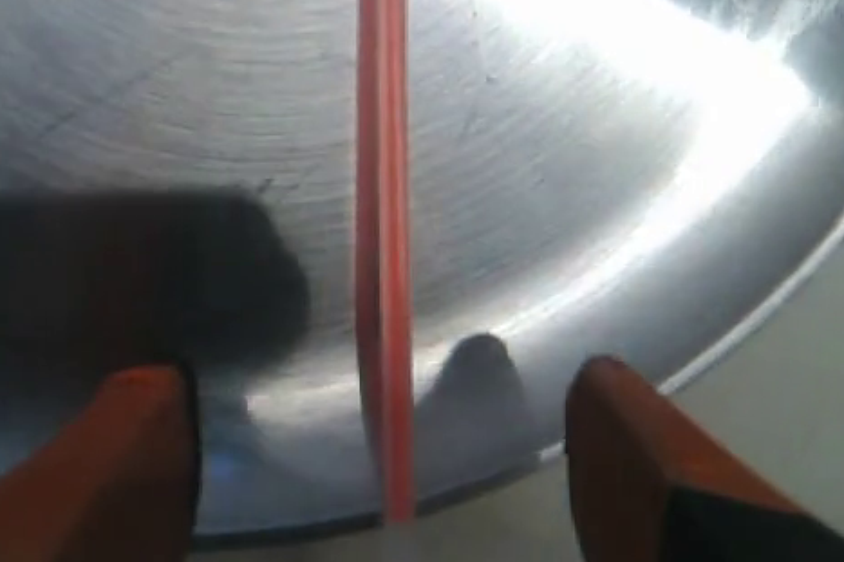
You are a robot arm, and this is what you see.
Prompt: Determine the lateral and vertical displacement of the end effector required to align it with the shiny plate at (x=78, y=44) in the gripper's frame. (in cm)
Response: 4.7 cm left; 4.4 cm up

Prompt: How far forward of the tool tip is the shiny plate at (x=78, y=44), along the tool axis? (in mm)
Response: 32 mm

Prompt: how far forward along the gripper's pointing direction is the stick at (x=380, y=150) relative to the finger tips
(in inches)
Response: 1.5 in

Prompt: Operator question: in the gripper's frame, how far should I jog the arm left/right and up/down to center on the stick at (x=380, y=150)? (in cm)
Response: 0.2 cm left; 2.5 cm up

